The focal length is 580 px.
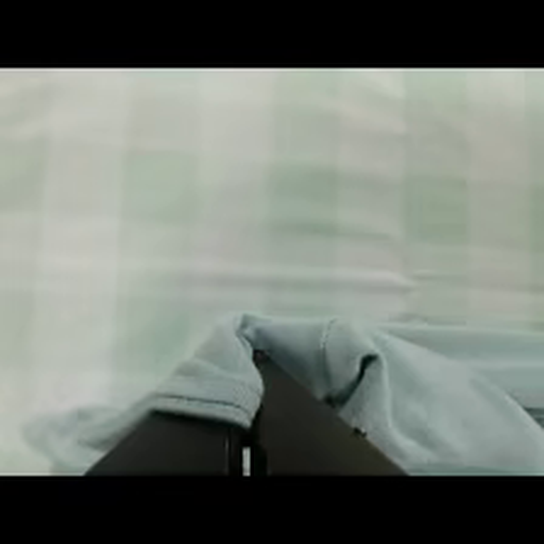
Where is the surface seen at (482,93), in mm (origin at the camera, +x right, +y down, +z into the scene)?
(130, -107, 332)

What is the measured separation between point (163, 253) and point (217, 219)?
3.2 centimetres

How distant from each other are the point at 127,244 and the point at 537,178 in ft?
0.76

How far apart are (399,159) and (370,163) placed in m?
0.02

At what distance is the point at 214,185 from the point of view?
0.990 ft

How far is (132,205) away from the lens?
29.5 centimetres

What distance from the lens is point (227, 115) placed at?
1.007 feet

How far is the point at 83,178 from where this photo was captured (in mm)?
293

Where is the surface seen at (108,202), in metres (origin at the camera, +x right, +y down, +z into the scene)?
(-0.073, -0.040, 0.293)

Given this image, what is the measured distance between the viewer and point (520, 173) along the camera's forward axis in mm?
331

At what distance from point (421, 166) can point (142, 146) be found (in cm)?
15.1

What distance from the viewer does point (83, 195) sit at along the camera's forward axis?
0.958 ft

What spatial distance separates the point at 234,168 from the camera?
0.30m

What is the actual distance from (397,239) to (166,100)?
142 mm

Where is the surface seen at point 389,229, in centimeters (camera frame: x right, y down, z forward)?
(7.3, -2.8, 31.4)

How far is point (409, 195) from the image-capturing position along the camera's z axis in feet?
1.04

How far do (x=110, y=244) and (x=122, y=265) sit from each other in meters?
0.01

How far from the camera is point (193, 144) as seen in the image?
11.91 inches
